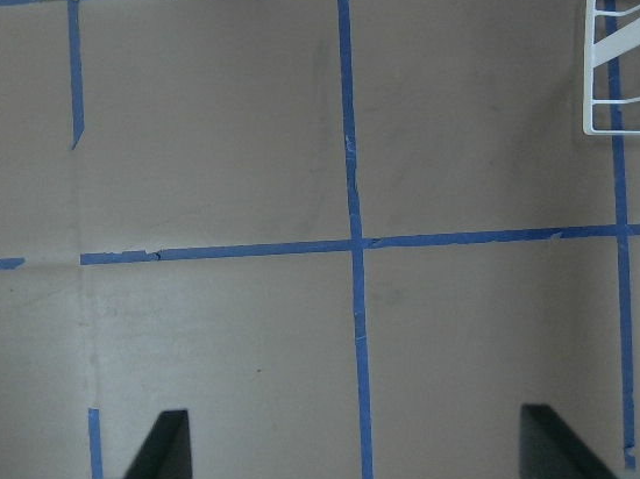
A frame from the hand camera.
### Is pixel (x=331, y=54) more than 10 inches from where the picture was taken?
Yes

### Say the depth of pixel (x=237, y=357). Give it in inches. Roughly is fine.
19 inches

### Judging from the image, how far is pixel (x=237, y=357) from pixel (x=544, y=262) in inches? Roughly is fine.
11 inches

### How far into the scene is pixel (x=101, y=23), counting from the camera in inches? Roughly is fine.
19 inches

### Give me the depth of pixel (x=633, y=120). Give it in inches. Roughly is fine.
19 inches

